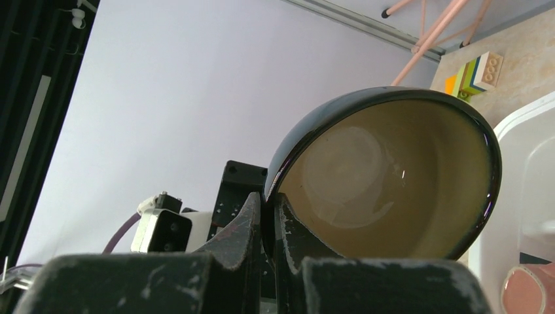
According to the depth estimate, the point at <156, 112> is 792 millimetres from the camera.
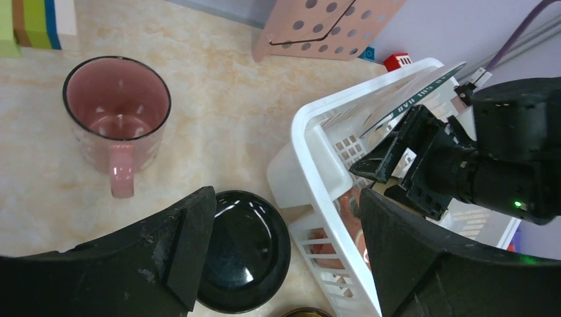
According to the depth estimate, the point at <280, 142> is 471 millimetres from the camera.
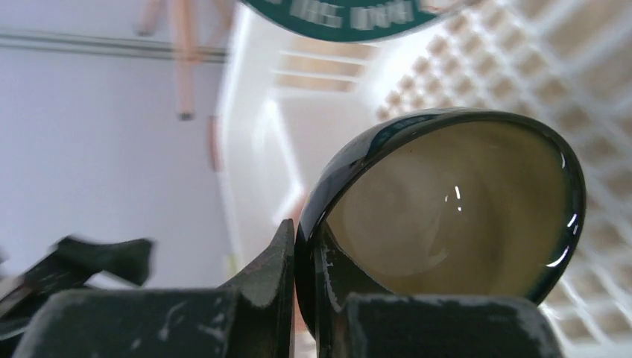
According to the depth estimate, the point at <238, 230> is 311 millimetres from the camera.
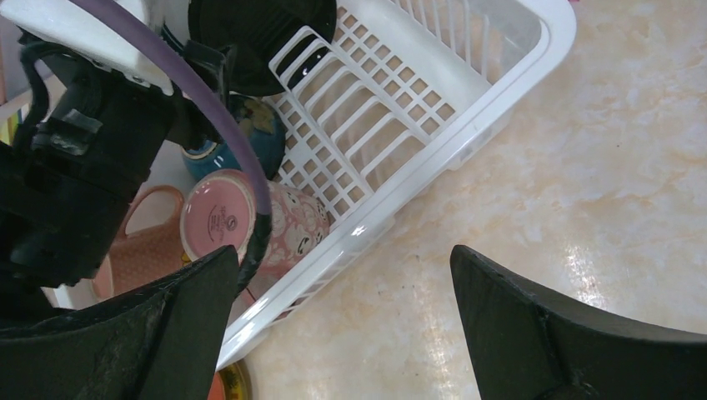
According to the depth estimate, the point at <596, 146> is 309 millimetres from the camera.
